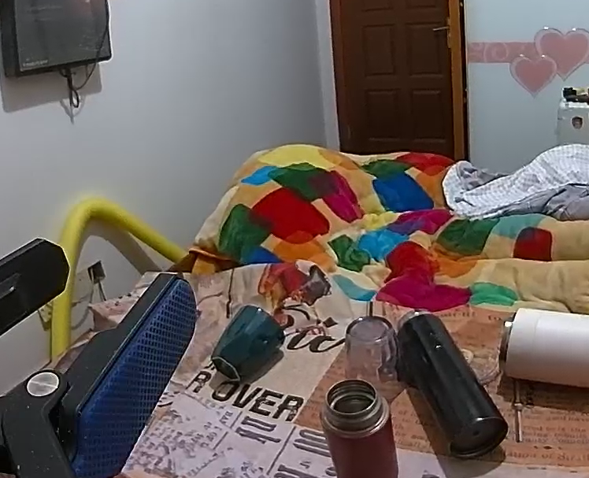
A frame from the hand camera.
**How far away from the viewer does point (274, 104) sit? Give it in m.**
roughly 2.66 m

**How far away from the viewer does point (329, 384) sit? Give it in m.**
roughly 0.58 m

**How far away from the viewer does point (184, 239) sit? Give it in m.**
roughly 2.08 m

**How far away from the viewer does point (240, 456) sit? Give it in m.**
roughly 0.50 m

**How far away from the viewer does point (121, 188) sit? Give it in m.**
roughly 1.73 m

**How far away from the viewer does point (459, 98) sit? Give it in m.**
roughly 2.18 m

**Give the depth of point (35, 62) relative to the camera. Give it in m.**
roughly 1.23 m

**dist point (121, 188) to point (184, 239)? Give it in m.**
roughly 0.43 m

